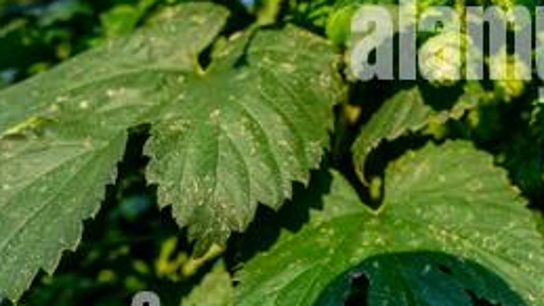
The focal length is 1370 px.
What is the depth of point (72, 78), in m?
0.585
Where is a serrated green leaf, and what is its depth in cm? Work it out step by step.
Position in the image: (406, 223)
Opposite edges: (238, 290), (526, 210)
Span in the image = √((526 - 238)² + (290 - 210)²) = 299 px
Actual span ≈ 11.8 cm
Distance = focal length · actual span / span in the image = 1370 · 11.8 / 299 = 54.1 cm
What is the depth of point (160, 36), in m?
0.598
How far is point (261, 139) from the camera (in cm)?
53.8
